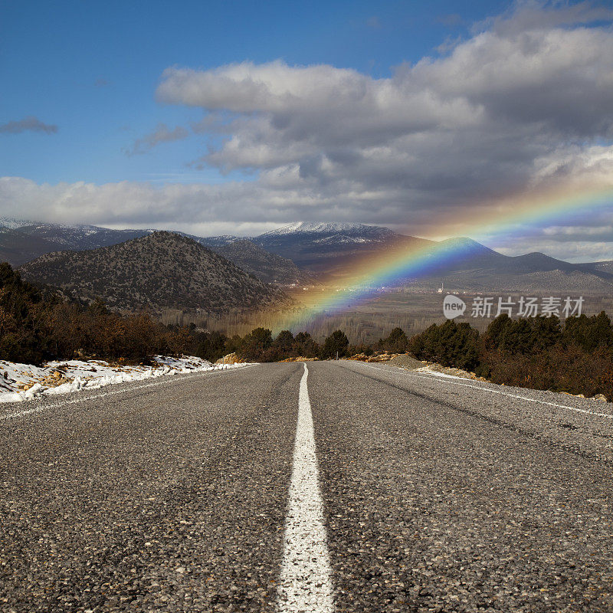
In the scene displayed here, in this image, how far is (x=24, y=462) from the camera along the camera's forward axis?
3.61m

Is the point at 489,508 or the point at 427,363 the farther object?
the point at 427,363

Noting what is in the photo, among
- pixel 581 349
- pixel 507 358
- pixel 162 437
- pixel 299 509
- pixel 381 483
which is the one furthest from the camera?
pixel 581 349

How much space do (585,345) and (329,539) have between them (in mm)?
56294

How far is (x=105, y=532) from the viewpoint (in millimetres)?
2266

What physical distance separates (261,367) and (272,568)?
70.2ft

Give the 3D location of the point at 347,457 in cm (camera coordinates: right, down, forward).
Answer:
(35, 130, 373)

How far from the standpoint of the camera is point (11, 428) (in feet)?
16.4

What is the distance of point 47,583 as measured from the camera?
181cm

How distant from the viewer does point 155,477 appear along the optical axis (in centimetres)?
317

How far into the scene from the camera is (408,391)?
888 cm

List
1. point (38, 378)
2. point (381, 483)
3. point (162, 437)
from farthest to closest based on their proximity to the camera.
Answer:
point (38, 378)
point (162, 437)
point (381, 483)

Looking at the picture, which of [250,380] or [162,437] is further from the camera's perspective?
[250,380]

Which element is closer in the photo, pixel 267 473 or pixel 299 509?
pixel 299 509

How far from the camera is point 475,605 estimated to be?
1.65m

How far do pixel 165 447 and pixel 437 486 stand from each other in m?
2.49

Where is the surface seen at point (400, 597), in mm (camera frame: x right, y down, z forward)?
(371, 1150, 1704)

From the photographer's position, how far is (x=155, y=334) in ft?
72.6

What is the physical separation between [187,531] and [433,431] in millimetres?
3211

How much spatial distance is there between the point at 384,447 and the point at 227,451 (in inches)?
57.4

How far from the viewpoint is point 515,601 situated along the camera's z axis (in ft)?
5.51

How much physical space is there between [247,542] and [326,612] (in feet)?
2.21

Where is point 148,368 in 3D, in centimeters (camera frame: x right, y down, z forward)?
(-621, 245, 1692)
